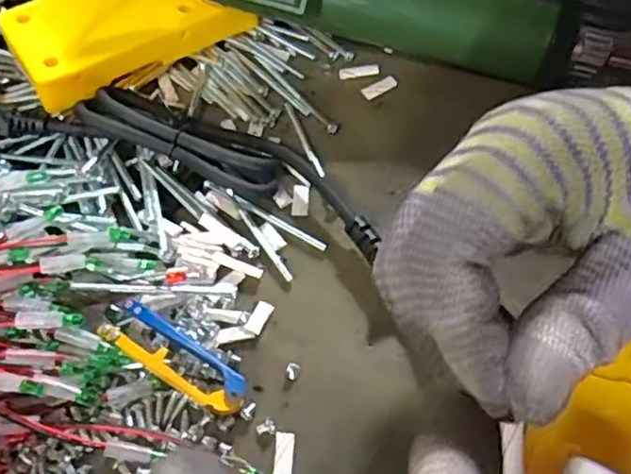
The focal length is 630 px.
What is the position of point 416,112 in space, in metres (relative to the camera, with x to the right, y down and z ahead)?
(0.053, -0.066, 0.337)

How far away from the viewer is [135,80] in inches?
13.59

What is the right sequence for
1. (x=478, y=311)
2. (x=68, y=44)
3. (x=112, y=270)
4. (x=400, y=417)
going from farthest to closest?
(x=68, y=44) → (x=112, y=270) → (x=400, y=417) → (x=478, y=311)

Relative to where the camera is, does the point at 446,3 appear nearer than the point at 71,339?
No

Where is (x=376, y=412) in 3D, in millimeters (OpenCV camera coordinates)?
(24, 70, 252)

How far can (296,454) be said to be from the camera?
0.249 meters

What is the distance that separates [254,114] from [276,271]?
0.093m

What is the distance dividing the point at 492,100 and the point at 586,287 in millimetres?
188

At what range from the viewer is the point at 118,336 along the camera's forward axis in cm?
25.9

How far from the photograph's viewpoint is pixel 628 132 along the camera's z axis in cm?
16.4

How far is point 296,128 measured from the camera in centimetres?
32.9

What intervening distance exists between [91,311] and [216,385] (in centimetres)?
6.3

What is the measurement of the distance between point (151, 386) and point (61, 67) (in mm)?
161

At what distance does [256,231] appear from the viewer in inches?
11.58

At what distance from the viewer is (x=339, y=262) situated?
0.289 metres

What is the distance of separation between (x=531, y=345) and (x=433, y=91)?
0.203 meters

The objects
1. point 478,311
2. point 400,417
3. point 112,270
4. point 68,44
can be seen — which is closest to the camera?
point 478,311

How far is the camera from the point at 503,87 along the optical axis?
33.2 centimetres

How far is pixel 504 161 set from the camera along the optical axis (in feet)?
0.538

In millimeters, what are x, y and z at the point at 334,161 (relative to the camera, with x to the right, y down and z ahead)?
(9, -38, 320)

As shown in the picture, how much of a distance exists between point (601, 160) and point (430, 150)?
165mm

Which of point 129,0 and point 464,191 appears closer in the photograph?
point 464,191

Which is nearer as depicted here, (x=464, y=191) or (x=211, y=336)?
(x=464, y=191)
